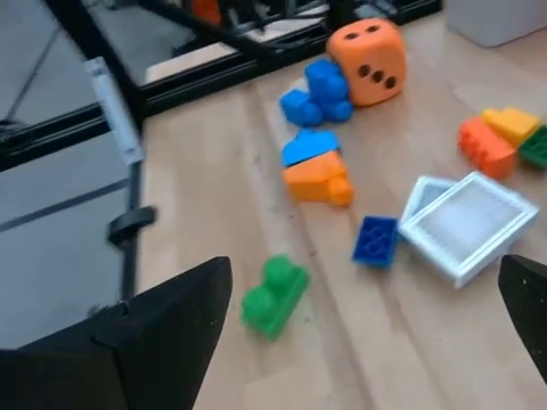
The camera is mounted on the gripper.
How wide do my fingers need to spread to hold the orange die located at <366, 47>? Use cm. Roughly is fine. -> About 8 centimeters, judging by the image.
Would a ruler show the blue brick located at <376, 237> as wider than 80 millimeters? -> No.
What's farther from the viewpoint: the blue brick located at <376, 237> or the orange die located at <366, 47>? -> The orange die, I'd say.
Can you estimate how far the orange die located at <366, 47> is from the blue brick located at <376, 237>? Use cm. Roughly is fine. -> 24 centimeters
